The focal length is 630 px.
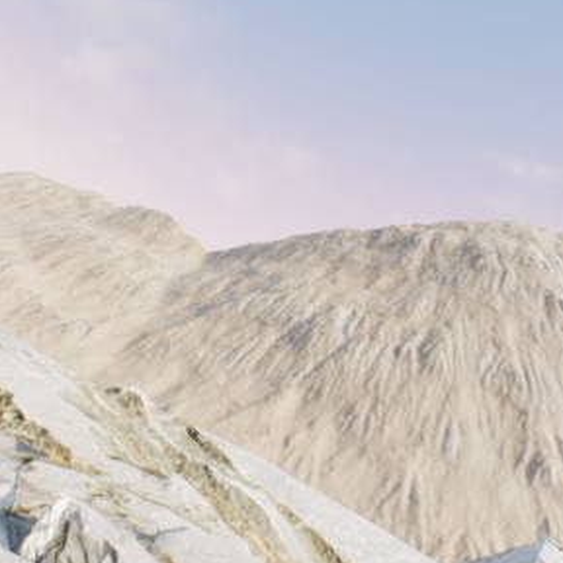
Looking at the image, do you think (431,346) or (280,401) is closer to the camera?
(280,401)

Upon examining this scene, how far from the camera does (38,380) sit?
19802 mm

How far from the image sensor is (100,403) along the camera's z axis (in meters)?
21.5

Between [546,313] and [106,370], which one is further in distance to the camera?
[546,313]

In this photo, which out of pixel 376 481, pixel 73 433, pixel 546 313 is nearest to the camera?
pixel 73 433

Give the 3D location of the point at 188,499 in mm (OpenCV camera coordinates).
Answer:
(-2671, 5924, 18938)

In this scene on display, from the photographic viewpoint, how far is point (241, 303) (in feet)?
266

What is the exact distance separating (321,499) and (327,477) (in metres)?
31.5

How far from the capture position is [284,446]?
56429 mm

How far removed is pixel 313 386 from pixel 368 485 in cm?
1329

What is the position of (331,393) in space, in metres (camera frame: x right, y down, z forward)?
(4.61, 10.26, 63.69)

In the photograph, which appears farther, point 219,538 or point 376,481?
point 376,481

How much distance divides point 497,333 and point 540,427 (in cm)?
1435

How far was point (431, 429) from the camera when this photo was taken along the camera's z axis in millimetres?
59709

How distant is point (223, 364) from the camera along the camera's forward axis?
224ft

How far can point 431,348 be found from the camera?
69.8 metres

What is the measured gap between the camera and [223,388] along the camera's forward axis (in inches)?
2512

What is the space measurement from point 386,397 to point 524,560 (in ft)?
115

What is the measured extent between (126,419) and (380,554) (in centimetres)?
925

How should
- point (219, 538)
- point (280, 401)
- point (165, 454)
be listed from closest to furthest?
point (219, 538) → point (165, 454) → point (280, 401)

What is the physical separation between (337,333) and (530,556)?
44.2 meters

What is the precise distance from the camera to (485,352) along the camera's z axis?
70.4m

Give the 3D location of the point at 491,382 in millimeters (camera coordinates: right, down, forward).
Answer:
(20690, 9382, 66479)
